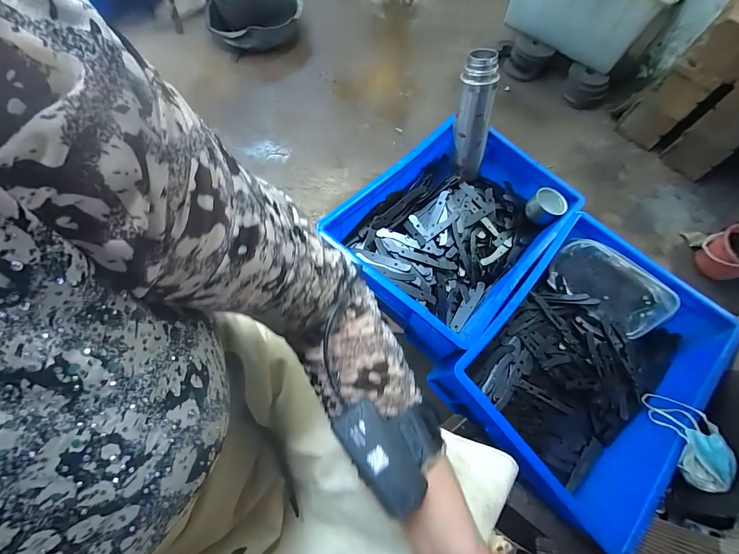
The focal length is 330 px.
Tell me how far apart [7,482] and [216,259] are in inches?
4.51

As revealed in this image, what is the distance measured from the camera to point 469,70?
54.3 cm

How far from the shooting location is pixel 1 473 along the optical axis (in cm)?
12.4

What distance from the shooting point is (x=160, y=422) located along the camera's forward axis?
16.5 cm

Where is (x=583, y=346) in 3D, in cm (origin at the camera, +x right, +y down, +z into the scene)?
(37.6, 12.3, 57.9)

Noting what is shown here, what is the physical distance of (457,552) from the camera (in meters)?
0.22

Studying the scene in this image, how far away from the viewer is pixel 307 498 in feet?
1.21

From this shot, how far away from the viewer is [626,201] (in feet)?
5.67

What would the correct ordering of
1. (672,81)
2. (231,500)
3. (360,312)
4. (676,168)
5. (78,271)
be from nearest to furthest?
(78,271), (360,312), (231,500), (672,81), (676,168)

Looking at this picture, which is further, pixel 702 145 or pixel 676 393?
pixel 702 145

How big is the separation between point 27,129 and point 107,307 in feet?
0.25

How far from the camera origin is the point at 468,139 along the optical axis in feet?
2.05

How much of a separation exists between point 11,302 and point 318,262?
0.488ft

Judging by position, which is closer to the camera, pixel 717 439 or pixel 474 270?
pixel 717 439

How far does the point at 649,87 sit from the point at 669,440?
1.89m

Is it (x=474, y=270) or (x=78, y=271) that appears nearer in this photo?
(x=78, y=271)

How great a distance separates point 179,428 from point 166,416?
11mm

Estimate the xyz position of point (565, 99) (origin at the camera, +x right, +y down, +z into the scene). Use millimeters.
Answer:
(1105, -998, 1857)

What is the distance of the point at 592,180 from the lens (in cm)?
179.8

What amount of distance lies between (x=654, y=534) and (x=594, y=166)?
6.116 ft

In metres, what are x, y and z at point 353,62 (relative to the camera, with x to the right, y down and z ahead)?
(-0.088, -1.200, 1.850)

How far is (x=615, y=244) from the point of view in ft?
1.92

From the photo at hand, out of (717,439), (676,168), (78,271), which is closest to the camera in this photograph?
(78,271)
